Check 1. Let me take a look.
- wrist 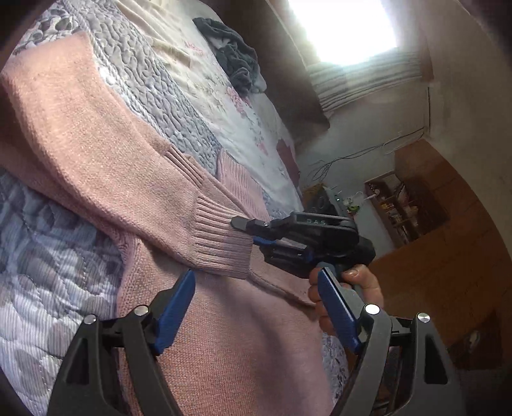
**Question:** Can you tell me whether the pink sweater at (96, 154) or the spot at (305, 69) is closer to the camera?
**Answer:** pink sweater at (96, 154)

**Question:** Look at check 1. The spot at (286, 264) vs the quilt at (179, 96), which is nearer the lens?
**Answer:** spot at (286, 264)

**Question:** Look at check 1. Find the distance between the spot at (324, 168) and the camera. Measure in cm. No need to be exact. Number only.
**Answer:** 224

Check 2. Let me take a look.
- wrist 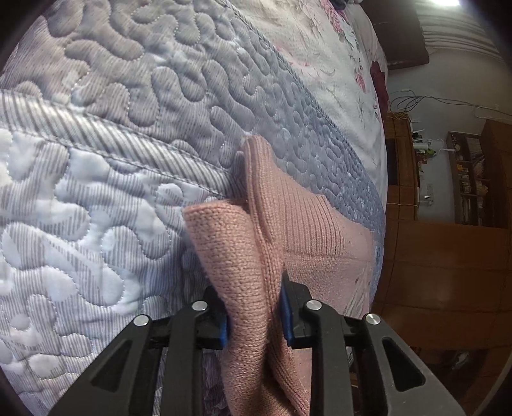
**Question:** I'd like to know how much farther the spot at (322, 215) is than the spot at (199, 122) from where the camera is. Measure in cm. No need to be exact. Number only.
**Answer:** 9

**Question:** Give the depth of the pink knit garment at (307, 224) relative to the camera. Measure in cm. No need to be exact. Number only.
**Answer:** 17

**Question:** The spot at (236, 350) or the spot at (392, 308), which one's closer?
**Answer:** spot at (236, 350)

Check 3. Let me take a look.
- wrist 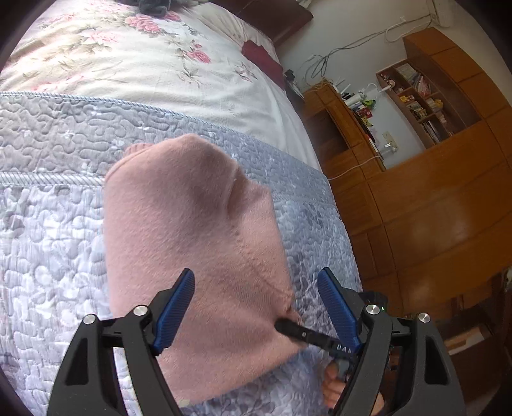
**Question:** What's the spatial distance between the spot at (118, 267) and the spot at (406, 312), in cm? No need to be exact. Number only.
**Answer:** 171

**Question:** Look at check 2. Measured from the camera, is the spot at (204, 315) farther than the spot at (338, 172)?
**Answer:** nope

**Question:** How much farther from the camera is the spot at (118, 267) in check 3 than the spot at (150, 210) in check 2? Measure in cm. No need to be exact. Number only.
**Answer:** 6

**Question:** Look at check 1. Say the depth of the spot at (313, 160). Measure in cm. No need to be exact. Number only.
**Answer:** 214

